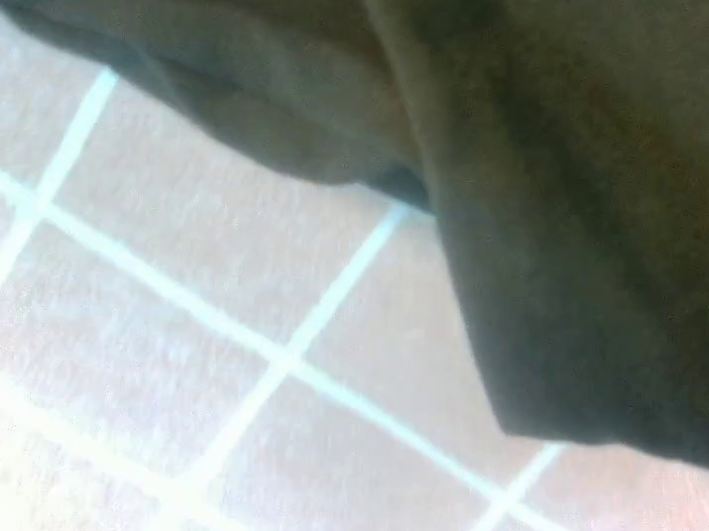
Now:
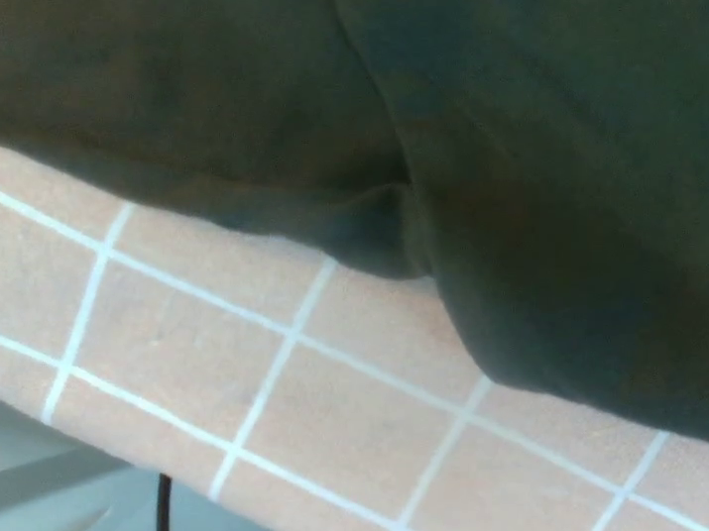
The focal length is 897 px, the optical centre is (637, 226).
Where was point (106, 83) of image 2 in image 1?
out of view
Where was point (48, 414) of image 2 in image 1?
out of view
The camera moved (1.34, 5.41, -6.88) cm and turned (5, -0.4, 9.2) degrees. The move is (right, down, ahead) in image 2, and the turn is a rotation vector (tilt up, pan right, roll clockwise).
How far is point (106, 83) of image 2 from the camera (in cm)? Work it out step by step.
In image 1: out of view, so can't triangulate
Depth ≈ 21.2 cm
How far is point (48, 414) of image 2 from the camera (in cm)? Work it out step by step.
In image 1: out of view, so can't triangulate
Depth ≈ 23.6 cm
